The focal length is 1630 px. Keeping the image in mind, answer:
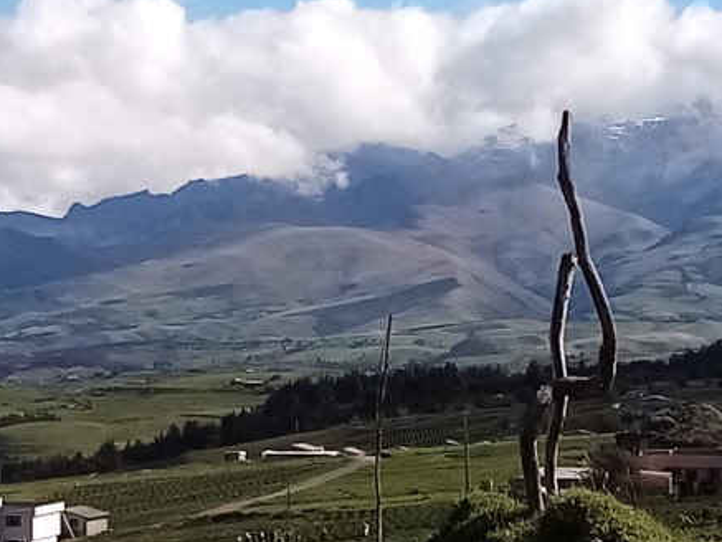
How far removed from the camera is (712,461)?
1971cm

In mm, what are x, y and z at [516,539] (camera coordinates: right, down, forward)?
(1093, 1892, 11439)

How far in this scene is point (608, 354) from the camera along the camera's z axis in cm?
1148

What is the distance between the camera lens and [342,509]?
101 ft

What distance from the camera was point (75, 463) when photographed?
3110 inches

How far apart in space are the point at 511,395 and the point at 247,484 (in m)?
28.2

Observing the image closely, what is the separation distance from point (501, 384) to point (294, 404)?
10001 mm

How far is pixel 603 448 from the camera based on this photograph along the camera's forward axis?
25.7m

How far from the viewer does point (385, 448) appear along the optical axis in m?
52.6

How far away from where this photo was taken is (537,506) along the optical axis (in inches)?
474

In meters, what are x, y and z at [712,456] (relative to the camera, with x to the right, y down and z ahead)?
(4.30, 2.28, 19.95)

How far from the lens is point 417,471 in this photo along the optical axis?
37.3m

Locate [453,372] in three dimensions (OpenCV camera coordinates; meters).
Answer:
(4.36, 4.81, 76.91)

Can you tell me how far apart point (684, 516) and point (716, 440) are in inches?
423

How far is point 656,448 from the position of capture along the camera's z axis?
22.5 metres
